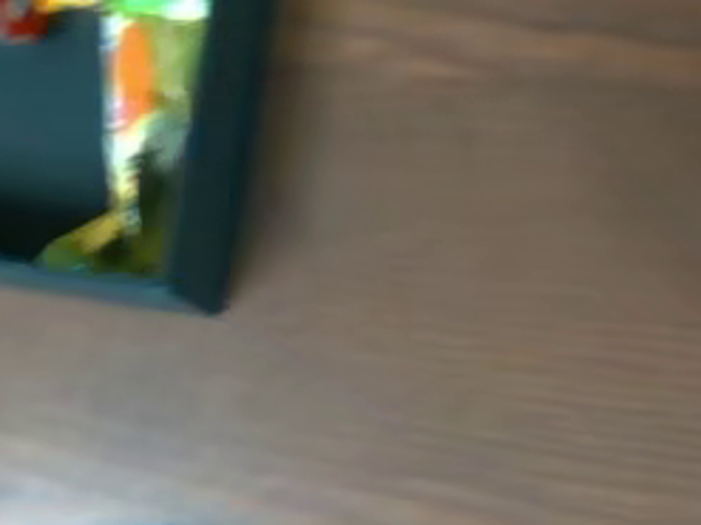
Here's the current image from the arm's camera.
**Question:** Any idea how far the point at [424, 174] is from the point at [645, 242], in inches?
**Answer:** 3.3 inches.

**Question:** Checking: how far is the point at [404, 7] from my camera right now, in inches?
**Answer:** 14.6 inches.

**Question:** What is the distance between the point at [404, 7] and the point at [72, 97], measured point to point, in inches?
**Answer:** 5.5 inches.

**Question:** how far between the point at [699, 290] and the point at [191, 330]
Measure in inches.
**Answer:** 7.3 inches.

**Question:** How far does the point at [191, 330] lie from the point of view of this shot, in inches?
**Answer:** 13.9 inches.

